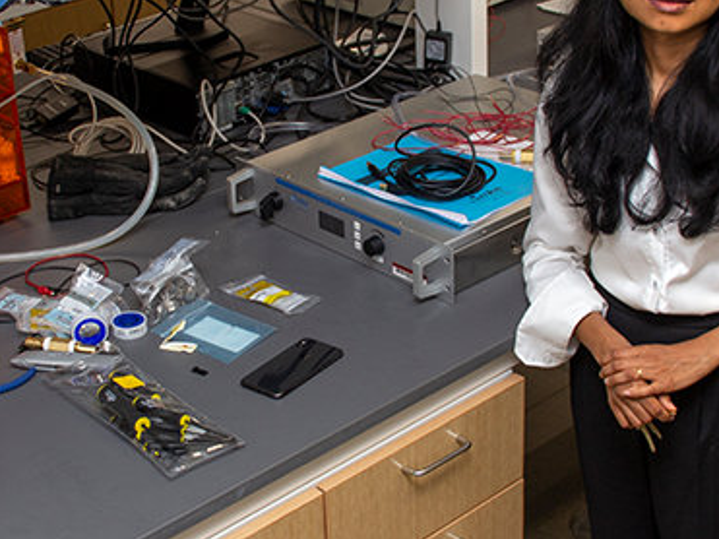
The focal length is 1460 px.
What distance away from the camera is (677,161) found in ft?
5.32

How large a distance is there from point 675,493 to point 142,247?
80cm

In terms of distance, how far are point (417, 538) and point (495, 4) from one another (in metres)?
1.37

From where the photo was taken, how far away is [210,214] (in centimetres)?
213

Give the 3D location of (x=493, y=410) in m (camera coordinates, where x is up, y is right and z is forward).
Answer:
(-0.17, 0.16, 1.80)

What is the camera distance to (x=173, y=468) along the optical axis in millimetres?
1547

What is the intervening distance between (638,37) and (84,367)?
76cm

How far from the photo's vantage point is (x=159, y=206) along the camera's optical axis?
6.98 ft

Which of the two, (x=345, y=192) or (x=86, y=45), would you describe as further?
(x=86, y=45)

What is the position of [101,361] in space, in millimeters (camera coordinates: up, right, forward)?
(-111, -309, 1759)

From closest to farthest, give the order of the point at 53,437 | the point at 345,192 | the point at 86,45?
the point at 53,437
the point at 345,192
the point at 86,45

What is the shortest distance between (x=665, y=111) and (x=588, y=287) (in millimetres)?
243

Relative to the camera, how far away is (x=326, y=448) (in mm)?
1605

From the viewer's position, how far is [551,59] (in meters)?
1.74

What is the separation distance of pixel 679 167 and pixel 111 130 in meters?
1.07

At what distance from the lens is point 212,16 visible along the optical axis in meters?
2.62

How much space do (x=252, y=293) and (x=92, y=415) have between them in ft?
1.04

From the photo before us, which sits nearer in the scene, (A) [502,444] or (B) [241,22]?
(A) [502,444]

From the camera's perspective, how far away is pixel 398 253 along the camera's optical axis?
1.91 m

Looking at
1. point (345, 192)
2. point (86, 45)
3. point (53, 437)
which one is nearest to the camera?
point (53, 437)

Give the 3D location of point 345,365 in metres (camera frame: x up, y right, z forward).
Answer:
(-0.11, -0.02, 1.73)

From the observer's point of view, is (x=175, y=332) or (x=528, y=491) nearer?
(x=175, y=332)

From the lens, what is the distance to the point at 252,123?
7.82ft
